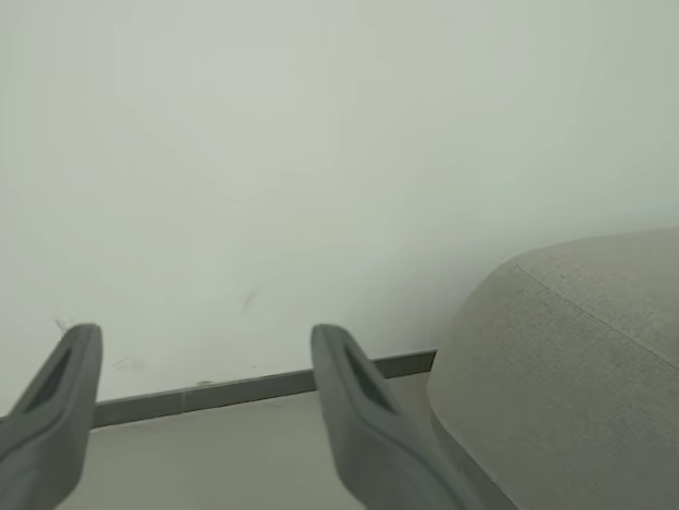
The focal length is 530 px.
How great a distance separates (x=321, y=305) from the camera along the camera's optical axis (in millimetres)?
835

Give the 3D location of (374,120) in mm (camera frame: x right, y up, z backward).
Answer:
(43, 175, -724)

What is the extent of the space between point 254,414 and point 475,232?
450 mm

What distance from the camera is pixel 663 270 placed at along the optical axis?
2.043 feet

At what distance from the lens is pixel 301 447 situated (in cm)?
78.6

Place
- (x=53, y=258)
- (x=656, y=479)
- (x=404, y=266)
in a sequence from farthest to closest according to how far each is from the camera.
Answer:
(x=404, y=266) > (x=53, y=258) > (x=656, y=479)

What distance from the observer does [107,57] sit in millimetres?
534

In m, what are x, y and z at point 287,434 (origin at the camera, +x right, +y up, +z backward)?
(-0.077, -0.272, -0.804)

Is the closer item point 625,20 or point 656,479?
point 656,479

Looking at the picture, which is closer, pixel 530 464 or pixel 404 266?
pixel 530 464

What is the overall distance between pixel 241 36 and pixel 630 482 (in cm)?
57.5

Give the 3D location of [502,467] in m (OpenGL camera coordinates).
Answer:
(0.180, -0.239, -0.645)

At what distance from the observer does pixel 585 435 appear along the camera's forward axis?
0.553 metres

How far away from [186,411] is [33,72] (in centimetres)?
53.5

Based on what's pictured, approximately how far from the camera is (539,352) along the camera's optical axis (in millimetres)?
603

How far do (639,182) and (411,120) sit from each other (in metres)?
0.483

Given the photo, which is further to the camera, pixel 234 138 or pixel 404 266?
pixel 404 266

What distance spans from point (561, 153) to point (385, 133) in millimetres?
316

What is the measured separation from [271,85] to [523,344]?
403 mm

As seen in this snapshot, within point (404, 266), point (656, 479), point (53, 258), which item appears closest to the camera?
point (656, 479)

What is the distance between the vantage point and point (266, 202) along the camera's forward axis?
0.707m

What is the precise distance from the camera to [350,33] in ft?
2.145

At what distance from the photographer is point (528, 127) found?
847 millimetres
